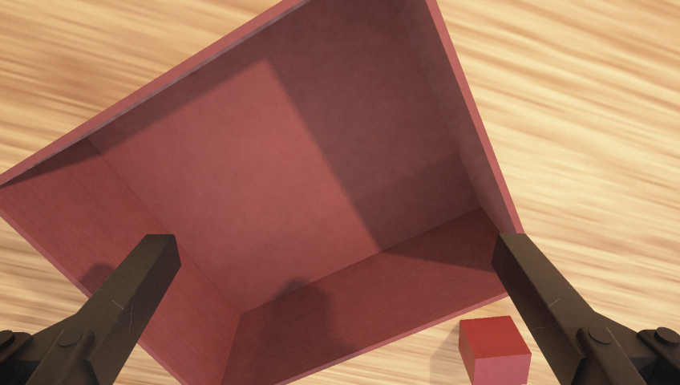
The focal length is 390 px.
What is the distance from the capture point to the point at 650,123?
0.230 meters

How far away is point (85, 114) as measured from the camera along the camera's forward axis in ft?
0.722

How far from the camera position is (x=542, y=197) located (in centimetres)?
25.1

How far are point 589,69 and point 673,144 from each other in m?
0.078

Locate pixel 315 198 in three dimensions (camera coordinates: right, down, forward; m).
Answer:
(-0.015, 0.004, 0.244)

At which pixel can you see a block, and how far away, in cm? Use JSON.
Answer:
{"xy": [494, 351], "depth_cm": 26.7}

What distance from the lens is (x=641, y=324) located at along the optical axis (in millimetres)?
302

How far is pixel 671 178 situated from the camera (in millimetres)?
247

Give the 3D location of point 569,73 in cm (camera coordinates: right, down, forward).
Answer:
(12.7, -6.6, 21.6)

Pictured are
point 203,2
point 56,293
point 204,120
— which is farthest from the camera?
point 56,293

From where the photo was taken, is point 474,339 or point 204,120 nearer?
point 204,120

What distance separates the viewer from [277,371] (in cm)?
21.8

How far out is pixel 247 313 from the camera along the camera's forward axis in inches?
11.05

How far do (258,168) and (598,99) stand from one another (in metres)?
0.200

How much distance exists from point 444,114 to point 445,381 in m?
0.231

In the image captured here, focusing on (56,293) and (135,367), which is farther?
(135,367)

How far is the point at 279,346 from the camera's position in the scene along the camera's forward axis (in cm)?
23.4

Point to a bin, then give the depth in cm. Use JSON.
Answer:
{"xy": [285, 192], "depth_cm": 24.1}

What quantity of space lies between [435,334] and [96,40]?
0.291 metres
